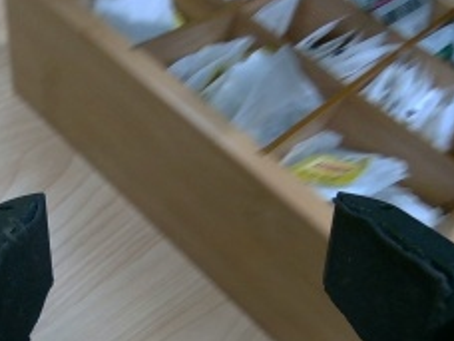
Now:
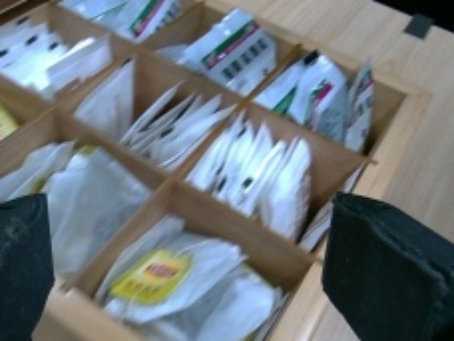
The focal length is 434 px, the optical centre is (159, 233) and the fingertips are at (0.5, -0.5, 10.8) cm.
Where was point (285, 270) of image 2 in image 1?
[447, 193]
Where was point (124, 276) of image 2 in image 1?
[295, 166]
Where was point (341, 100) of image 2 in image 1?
out of view
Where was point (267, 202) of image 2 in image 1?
[432, 130]
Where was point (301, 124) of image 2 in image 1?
out of view
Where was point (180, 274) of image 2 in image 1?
[356, 170]
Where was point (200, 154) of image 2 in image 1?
[373, 76]
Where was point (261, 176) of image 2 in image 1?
[425, 108]
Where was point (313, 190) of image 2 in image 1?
out of view
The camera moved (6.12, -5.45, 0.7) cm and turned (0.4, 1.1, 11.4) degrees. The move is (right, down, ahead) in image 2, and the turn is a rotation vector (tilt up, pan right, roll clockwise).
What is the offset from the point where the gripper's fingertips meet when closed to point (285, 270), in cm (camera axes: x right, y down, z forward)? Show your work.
Same point in image 1: (447, 193)
Lens distortion: small
Corrected for the turn = (447, 193) rotated by (-0.4, -1.1, -11.4) degrees = (422, 142)
Shift in x = 422 - 285 = 137 px
Pixels from centre = 422 - 159 = 263 px
Depth = (focal length · move right - pixels from centre · move ahead) / shift = (434 · 6.12 - 263 · 0.7) / 137 = (2656.08 - 184.1) / 137 = 2471.98 / 137 = 18.0 cm
Right of the camera = (x - centre x) · depth / focal length = (285 - 159) · 18.0 / 434 = 5.2 cm
Down from the camera = (y - centre y) · depth / focal length = (270 - 233) · 18.0 / 434 = 1.5 cm
From the fingertips = (right, down, depth) - fingertips = (5.2, 1.5, 18.0) - (0.5, -0.5, 10.8) = (4.7, 2.0, 7.2) cm
Between the fingers? no
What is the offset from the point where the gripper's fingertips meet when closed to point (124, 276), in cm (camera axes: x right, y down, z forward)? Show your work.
Same point in image 1: (295, 166)
Lens distortion: small
Corrected for the turn = (295, 166) rotated by (-0.4, -1.1, -11.4) degrees = (270, 145)
Shift in x = 270 - 124 = 146 px
Pixels from centre = 270 - 159 = 111 px
Depth = (focal length · move right - pixels from centre · move ahead) / shift = (434 · 6.12 - 111 · 0.7) / 146 = (2656.08 - 77.7) / 146 = 2578.38 / 146 = 17.7 cm
Right of the camera = (x - centre x) · depth / focal length = (124 - 159) · 17.7 / 434 = -1.4 cm
Down from the camera = (y - centre y) · depth / focal length = (276 - 233) · 17.7 / 434 = 1.8 cm
From the fingertips = (right, down, depth) - fingertips = (-1.4, 1.8, 17.7) - (0.5, -0.5, 10.8) = (-1.9, 2.3, 6.9) cm
Between the fingers? no
